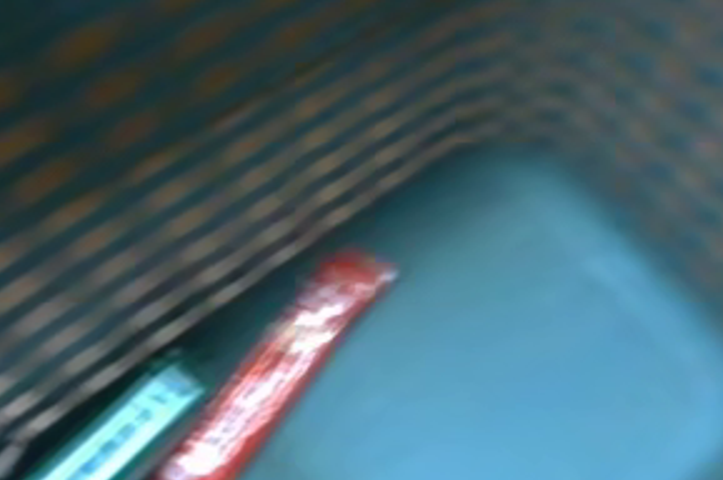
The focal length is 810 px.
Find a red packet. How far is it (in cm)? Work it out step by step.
Position in the image: (258, 396)
Endpoints: (245, 361), (294, 399)
Apparent size = sqrt((294 - 245)**2 + (399 - 361)**2) = 62 px
Real size ~ 3.4 cm
Distance from the camera = focal length * real size / apparent size = 810 * 3.4 / 62 = 44.4 cm
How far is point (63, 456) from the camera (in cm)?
38.5
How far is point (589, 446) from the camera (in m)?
0.426
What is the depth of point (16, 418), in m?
0.364
